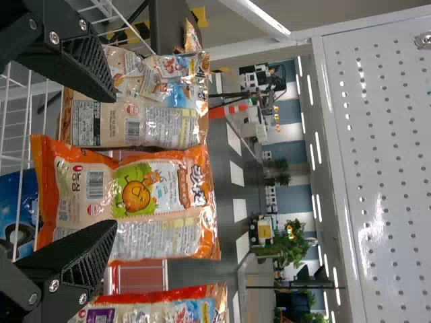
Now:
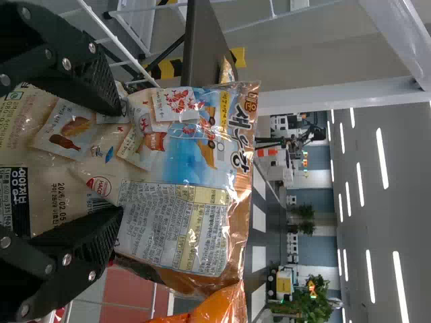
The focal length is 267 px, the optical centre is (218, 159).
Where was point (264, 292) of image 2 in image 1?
[248, 239]
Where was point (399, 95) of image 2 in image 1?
[270, 45]
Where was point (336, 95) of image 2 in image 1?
[242, 47]
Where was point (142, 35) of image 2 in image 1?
[104, 2]
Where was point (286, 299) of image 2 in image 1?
[268, 243]
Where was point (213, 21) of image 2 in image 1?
out of view
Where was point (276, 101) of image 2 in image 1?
[213, 53]
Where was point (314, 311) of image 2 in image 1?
[292, 250]
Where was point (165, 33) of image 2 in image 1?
out of view
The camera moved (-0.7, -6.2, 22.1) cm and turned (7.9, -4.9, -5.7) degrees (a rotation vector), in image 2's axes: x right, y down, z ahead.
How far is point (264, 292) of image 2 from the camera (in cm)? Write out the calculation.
Same point in image 1: (248, 239)
Lens distortion: small
Without the rotation = (248, 239) rotated by (-7.9, 4.9, 5.7) degrees = (263, 286)
Parallax in y = 286 − 292 = -6 px, too small to triangulate
Depth by eye ≈ 695.5 cm
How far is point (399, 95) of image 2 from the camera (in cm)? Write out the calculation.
Same point in image 1: (270, 45)
Lens distortion: small
Without the rotation = (270, 45) rotated by (-7.9, 4.9, 5.7) degrees = (300, 91)
Parallax in x = 300 − 399 = -99 px
Pixels from centre = 300 − 218 = 82 px
Depth = (focal length × move right − pixels from centre × move ahead) / parallax = (267 × (-0.7) − 82 × 22.1) / (-99) = (-186.9 − 1812.2) / (-99) = -1999.1 / (-99) = 20.2 cm
